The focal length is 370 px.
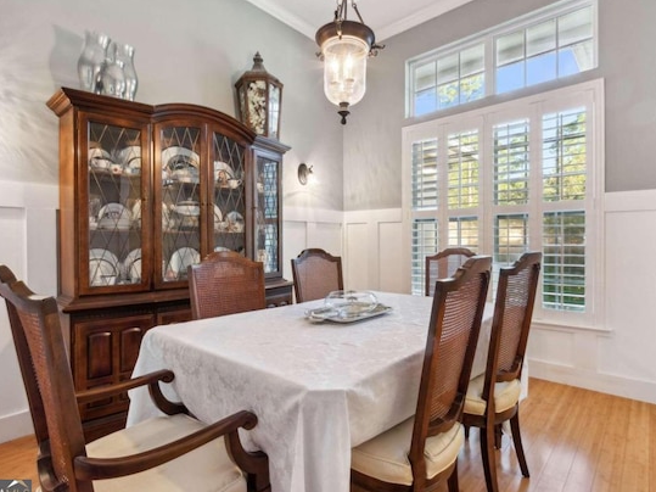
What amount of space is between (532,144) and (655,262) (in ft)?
3.87

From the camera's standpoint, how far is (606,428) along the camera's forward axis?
2143mm

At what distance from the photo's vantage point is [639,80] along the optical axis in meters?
2.46

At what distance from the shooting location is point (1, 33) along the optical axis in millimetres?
2116

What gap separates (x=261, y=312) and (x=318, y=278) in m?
0.77

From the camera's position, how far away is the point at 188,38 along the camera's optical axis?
115 inches

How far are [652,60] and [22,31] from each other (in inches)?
153

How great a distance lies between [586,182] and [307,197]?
7.93 feet

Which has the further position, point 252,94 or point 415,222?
point 415,222

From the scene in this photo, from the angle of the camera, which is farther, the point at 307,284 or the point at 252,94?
the point at 252,94

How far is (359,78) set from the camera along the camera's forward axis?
1.70 meters

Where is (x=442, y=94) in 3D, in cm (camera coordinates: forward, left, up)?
(351, -109, 143)

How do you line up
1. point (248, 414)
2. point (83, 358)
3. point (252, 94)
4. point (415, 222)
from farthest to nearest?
point (415, 222)
point (252, 94)
point (83, 358)
point (248, 414)

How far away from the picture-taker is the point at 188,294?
2.48 metres

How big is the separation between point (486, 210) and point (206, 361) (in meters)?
2.69

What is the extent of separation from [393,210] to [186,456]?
306cm

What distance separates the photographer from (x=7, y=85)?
213cm

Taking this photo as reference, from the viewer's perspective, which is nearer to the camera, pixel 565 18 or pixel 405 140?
pixel 565 18

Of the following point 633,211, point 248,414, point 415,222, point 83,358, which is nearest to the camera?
point 248,414

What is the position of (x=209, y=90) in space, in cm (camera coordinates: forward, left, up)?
(307, 95, 125)

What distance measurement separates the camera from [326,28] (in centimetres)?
157

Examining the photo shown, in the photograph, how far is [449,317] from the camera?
1078mm

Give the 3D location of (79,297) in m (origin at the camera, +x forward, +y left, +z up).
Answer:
(2.11, 1.35, -0.28)
